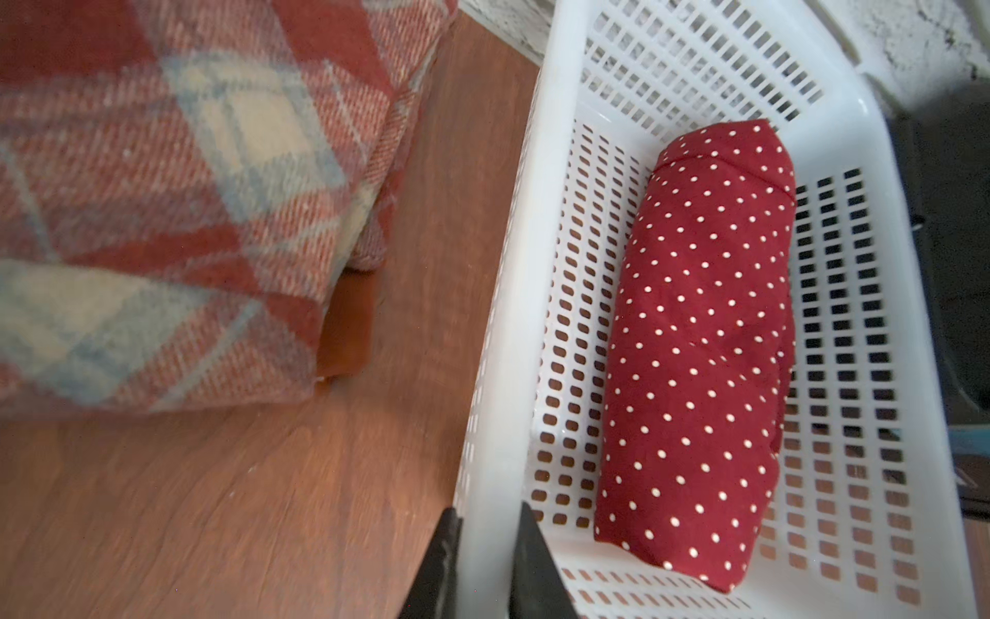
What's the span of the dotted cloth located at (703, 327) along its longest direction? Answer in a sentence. Measured end to end, the dotted cloth located at (703, 327) is approximately 261 millimeters.
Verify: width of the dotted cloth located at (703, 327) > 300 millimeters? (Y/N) N
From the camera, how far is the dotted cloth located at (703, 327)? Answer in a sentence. The dotted cloth located at (703, 327) has a depth from the camera of 194 millimeters.
